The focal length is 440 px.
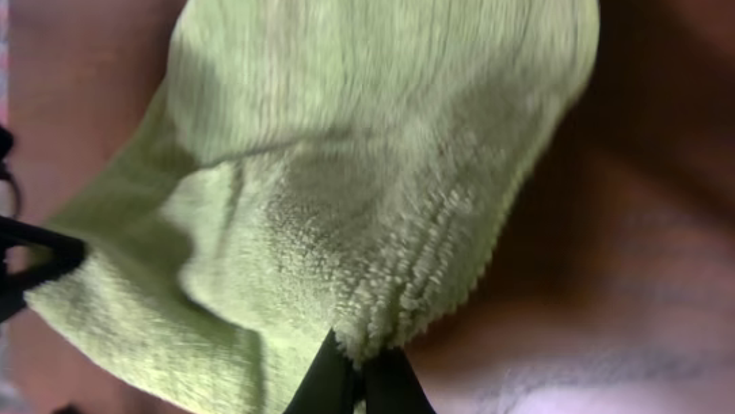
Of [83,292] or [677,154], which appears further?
[83,292]

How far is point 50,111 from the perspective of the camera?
56.2 cm

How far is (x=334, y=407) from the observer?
2.40 inches

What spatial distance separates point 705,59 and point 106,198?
31.9 cm

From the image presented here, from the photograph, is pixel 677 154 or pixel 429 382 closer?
pixel 677 154

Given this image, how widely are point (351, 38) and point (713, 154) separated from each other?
151mm

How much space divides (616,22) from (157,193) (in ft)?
0.873

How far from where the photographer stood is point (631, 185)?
0.141m

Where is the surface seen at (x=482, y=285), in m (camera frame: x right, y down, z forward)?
(0.045, 0.031, 0.175)

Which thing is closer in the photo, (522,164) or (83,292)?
(522,164)

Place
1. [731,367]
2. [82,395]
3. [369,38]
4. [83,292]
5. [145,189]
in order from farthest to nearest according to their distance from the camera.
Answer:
[82,395] → [145,189] → [83,292] → [369,38] → [731,367]

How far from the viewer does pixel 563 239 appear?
6.11 inches

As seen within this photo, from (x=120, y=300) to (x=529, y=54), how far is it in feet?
0.730

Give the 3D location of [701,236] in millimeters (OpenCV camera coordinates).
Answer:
(98, 9, 130)

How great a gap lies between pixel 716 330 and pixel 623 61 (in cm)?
8.5

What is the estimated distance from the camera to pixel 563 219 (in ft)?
0.509

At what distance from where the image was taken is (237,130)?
0.263 metres

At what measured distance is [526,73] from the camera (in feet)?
0.526

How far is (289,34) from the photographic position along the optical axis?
0.236m

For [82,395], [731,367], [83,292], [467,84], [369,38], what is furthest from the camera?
[82,395]

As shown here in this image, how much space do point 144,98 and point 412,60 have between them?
28.1 cm

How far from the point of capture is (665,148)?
0.444ft

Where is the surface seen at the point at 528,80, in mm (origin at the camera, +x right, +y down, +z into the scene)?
(58, -46, 160)
